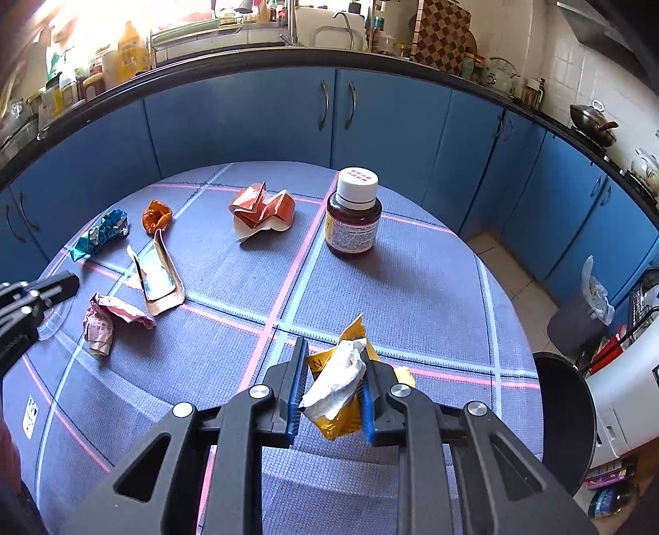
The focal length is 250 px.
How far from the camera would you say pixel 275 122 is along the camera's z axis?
417mm

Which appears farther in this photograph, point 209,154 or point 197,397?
point 209,154

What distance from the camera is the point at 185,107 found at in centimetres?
31.2

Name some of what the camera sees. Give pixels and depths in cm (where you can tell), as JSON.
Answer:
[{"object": "black round bin", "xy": [564, 411]}, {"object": "white cap", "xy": [357, 189], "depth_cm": 17.0}, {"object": "yellow wrapper", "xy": [349, 419], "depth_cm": 8.9}, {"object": "checked tablecloth", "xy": [411, 296], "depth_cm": 19.2}, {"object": "grey bagged bin", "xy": [577, 324]}]

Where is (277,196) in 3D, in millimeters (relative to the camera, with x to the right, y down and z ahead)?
(-49, -80, 231)

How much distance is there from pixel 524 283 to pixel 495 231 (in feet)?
1.158

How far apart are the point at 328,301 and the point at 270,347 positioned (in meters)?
0.054

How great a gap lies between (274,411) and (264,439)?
0.035ft

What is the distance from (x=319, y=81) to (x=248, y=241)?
0.394 metres

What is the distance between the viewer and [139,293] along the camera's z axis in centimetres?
17.7

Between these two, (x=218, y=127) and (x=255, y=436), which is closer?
(x=255, y=436)

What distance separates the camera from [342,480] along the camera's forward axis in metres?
0.107

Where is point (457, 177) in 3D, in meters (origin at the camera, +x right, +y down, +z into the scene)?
(0.474, -0.379, 0.794)

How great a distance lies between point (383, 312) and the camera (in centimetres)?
18.1

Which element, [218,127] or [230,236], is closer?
[230,236]

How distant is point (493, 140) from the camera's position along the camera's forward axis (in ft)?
2.377

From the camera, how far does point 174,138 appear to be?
13.50 inches

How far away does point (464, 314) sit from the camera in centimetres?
18.3
